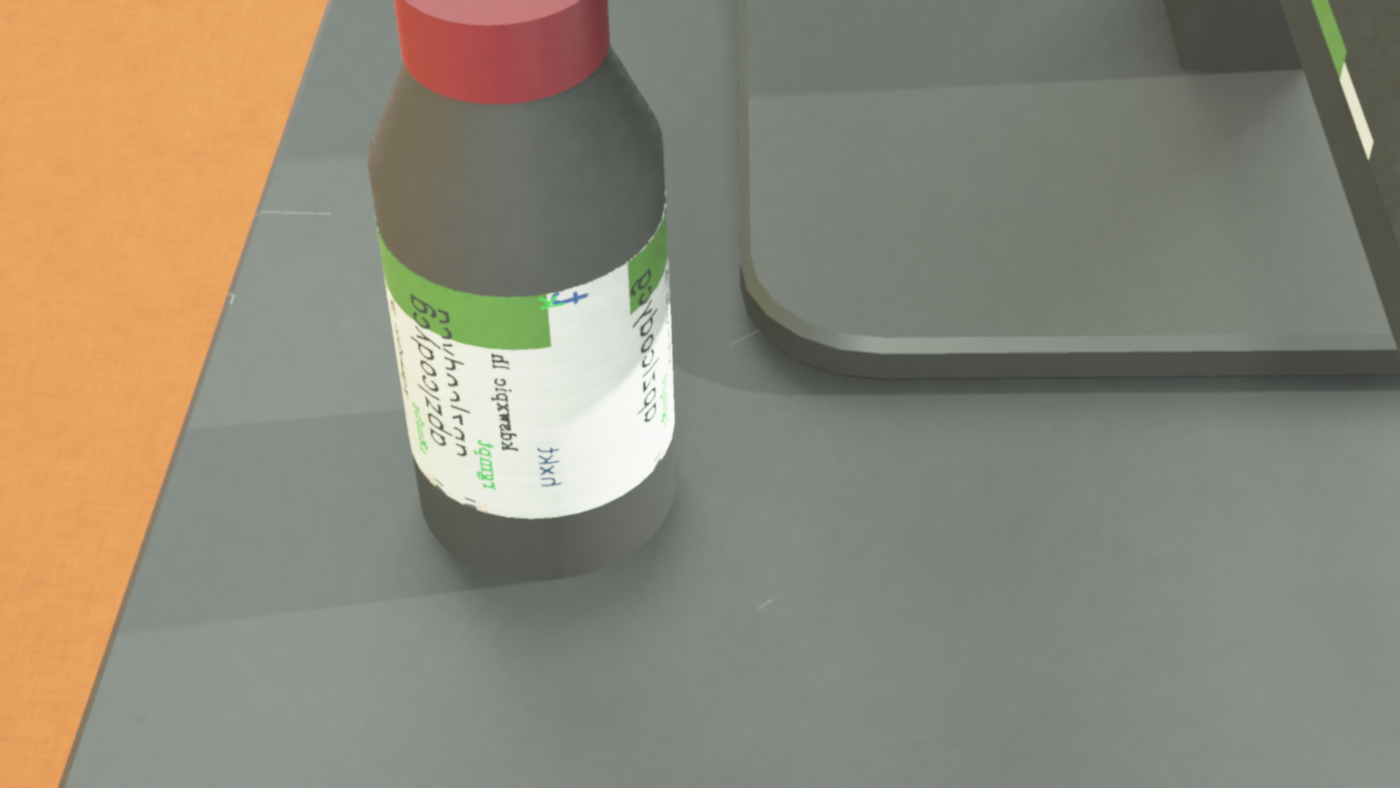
**What's the depth to the bottle seen at 527,284?
A. 152mm B. 74mm C. 313mm D. 643mm**
C. 313mm

**What's the depth to the spot at pixel 726,503?
A. 1365mm B. 882mm C. 570mm D. 369mm**
D. 369mm

**What's the depth to the spot at pixel 784,54?
A. 447mm B. 973mm**
A. 447mm

**What's the depth to the spot at pixel 331,480?
A. 252mm B. 170mm C. 114mm D. 374mm**
D. 374mm

**What's the depth to the spot at pixel 672,237?
A. 633mm B. 421mm**
B. 421mm

**What's the depth to the spot at pixel 820,154?
A. 423mm B. 779mm C. 229mm**
A. 423mm

**what is distance of the spot at pixel 677,155 to the camera
A. 837mm B. 440mm**
B. 440mm

**I'd like the distance from the camera to the spot at pixel 1055,251.
A. 813mm B. 197mm C. 97mm D. 400mm**
D. 400mm

